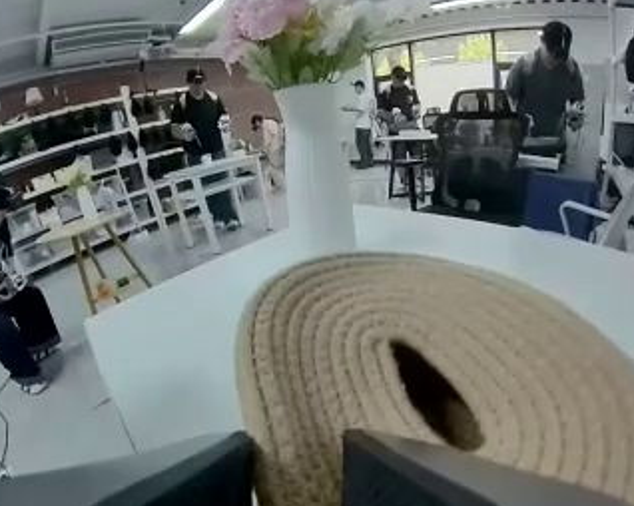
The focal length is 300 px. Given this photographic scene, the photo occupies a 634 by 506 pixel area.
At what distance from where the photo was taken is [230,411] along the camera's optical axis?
0.21 meters

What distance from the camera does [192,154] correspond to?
286.1 centimetres

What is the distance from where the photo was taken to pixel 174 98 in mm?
3923

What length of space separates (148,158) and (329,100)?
4318 millimetres

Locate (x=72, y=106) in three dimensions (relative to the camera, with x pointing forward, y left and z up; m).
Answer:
(2.981, 3.020, 1.941)

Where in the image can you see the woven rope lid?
(529, 365)

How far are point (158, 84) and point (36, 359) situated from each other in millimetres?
3956

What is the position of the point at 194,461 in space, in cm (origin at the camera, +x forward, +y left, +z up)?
(6.7, 3.4, -5.7)

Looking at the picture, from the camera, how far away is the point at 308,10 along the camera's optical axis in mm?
246

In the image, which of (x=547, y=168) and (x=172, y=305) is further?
(x=547, y=168)

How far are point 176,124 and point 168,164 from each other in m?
1.60

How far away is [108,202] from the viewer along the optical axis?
5.185 ft

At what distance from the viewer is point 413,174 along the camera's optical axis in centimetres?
157.2

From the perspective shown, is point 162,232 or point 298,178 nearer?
point 298,178

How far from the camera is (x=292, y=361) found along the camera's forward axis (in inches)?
4.72

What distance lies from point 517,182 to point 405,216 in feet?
4.25

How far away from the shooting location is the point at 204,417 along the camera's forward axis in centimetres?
20.3

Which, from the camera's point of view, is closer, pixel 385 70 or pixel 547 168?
pixel 547 168
